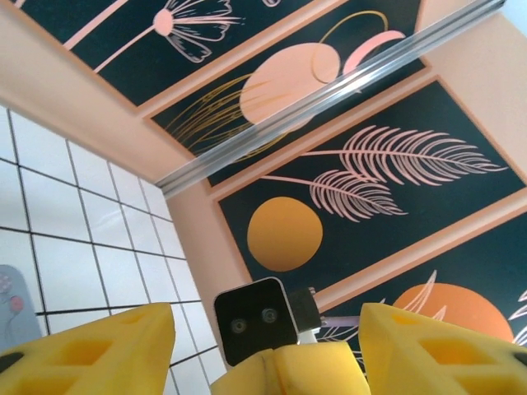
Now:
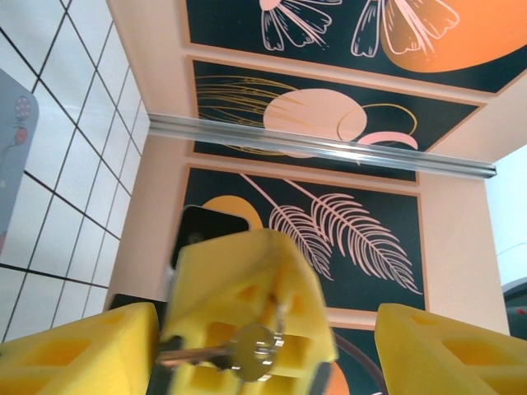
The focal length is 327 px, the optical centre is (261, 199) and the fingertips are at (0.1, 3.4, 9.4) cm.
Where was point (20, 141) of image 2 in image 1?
[18, 309]
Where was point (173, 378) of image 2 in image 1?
out of view
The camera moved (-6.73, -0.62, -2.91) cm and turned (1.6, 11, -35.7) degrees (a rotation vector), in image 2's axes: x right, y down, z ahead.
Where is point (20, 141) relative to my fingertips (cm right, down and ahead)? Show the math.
Match in image 1: (18, 309)
Lens distortion: small
With the camera's turn undone = (18, 309) rotated by (-1.6, -11, 35.7) degrees = (-123, 123)
Shift in x = -123 - 20 = -143 px
Pixels from centre = -123 - 261 = -384 px
Depth = (focal length * move right - pixels from centre * move ahead) / shift = (327 * (-6.73) - (-384) * (-2.91)) / (-143) = (-2200.71 - 1117.44) / (-143) = -3318.15 / (-143) = 23.2 cm
Right of the camera ~ -17.4 cm
Down from the camera ~ -4.1 cm
Offset = (right, down, depth) - fingertips = (-17.4, -4.1, 23.2) - (0.1, 3.4, 9.4) = (-17.5, -7.5, 13.8) cm
Is that point where the fingertips would close? no
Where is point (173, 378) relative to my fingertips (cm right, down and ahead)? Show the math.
Match in image 1: out of view, so can't triangulate
Depth by eye ~ 8.7 cm
Right of the camera = (x - centre x) * depth / focal length = (173 - 261) * 8.7 / 327 = -2.3 cm
Down from the camera = (y - centre y) * depth / focal length = (378 - 199) * 8.7 / 327 = 4.8 cm
Offset = (right, down, depth) - fingertips = (-2.3, 4.8, 8.7) - (0.1, 3.4, 9.4) = (-2.4, 1.4, -0.7) cm
Is that point where the fingertips would close? maybe
